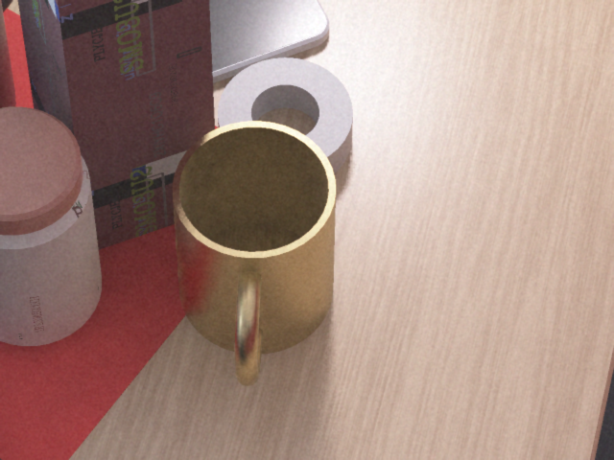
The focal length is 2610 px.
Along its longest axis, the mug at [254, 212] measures 11.4 centimeters.
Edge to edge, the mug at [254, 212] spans 6.9 centimeters.
